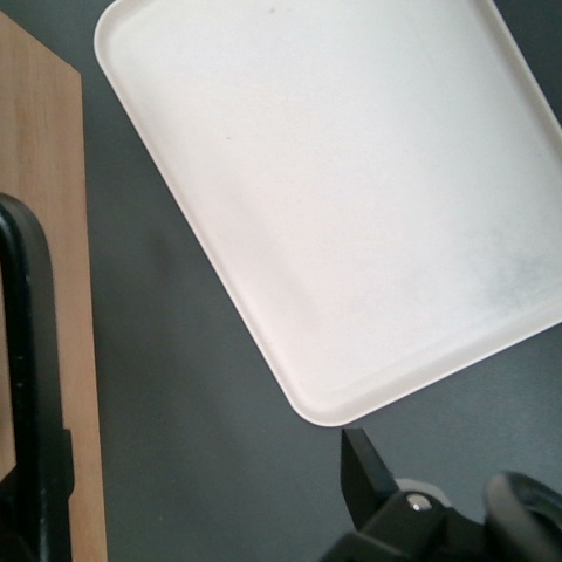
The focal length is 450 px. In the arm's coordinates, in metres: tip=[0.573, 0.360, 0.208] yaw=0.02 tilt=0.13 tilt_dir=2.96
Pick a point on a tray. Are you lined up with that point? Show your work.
Tray: pixel (364, 158)
Spot straight below the gripper: (256, 318)
Offset right in the image ≈ 0.086 m
Offset up in the image ≈ 0.125 m
Image right, in the arm's axes = (cos(yaw), sin(yaw)) = (cos(0.02), sin(0.02)) = (1.000, 0.020)
Image up, in the arm's axes = (-sin(yaw), cos(yaw)) = (-0.020, 1.000)
Move = offset right × image right + offset up × image up = 0.086 × (1.000, 0.020) + 0.125 × (-0.020, 1.000) = (0.083, 0.127) m
New position = tip + move = (0.573, 0.360) + (0.083, 0.127) = (0.656, 0.487) m
Length of the move = √(0.083² + 0.127²) = 0.152 m
Lined up (within 0.02 m)? 0.152 ≥ 0.02, so no
